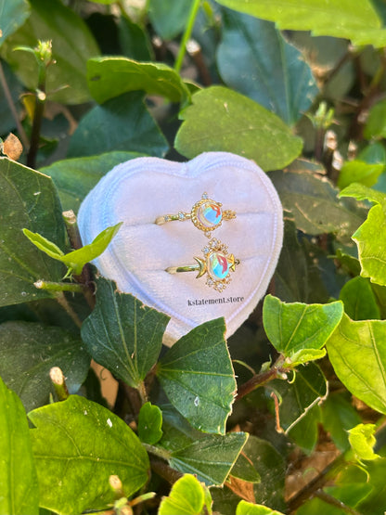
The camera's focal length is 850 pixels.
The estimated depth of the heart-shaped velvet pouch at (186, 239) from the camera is 23 cm.
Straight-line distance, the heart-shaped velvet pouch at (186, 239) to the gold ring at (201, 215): 1 cm.
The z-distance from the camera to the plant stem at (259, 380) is 22 cm.
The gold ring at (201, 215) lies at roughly 22 cm from the camera.
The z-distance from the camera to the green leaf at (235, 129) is 25 cm.
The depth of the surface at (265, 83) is 29 cm.
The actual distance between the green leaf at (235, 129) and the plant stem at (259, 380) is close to 8 cm.
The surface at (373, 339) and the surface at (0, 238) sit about 10 cm from each other.
